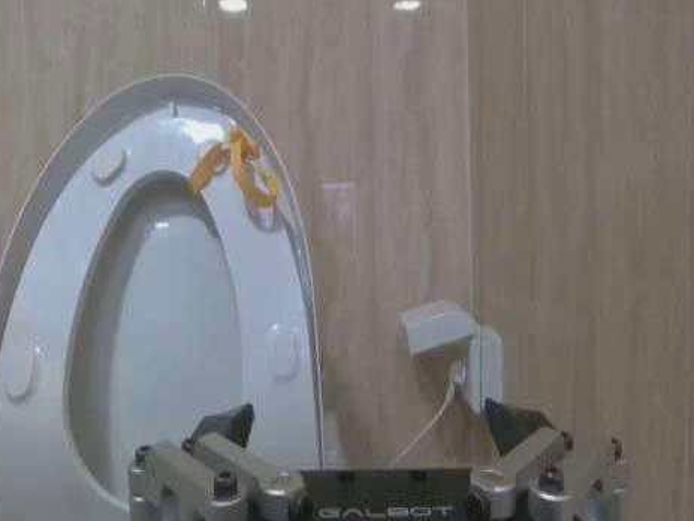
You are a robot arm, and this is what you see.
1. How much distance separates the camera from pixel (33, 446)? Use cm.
54.0 centimetres.
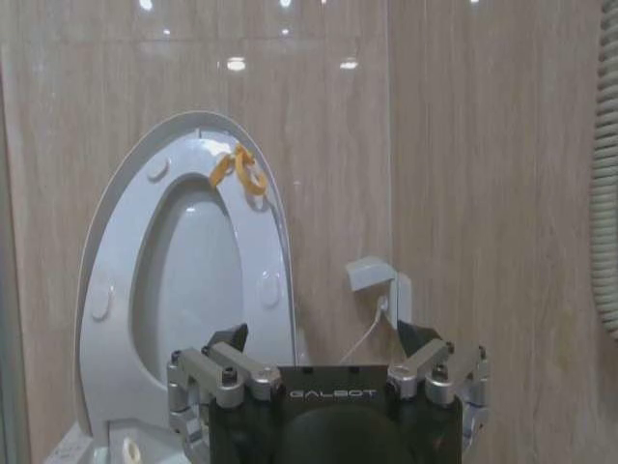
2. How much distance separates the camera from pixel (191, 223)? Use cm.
63.0 centimetres.
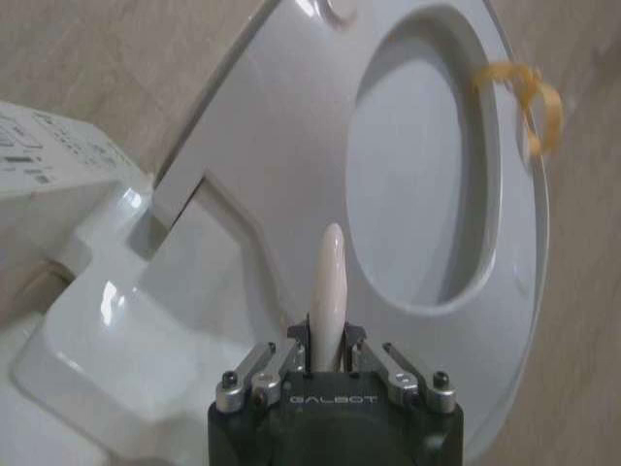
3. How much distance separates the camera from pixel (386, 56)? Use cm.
37.9 centimetres.
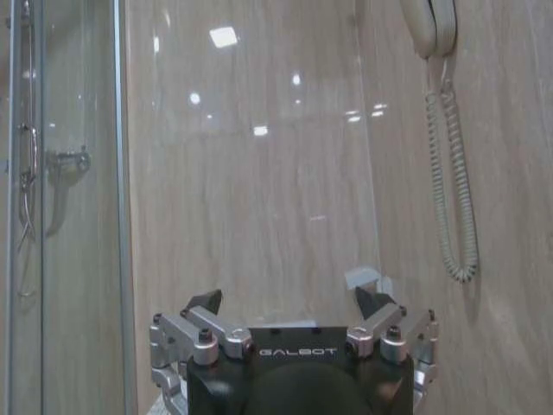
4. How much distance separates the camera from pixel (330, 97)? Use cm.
68.2 centimetres.
